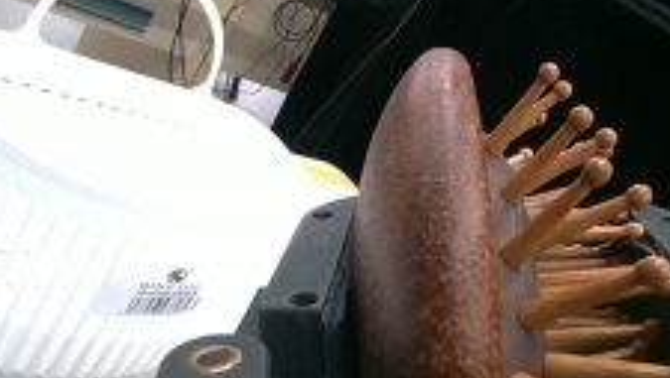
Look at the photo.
Depth estimate for point <278, 31>, please. Give it in m. Answer in JSON. Answer: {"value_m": 1.78}
Range to the basket @ <46, 260> in m? Answer in JSON. Answer: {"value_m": 0.25}
Say how much deeper point <126, 150> sits than point <531, 269>. Give it in m. Answer in JSON. Answer: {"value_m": 0.26}
Of the two, point <364, 87> and point <626, 165>, which is closest to the camera? Answer in JSON. Answer: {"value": "point <626, 165>"}
How much distance separates the camera from point <99, 4> in m? Answer in JSON. Answer: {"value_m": 1.53}
I'd like the distance from the camera to point <230, 69>. Give it in m. Answer in JSON. Answer: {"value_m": 1.79}
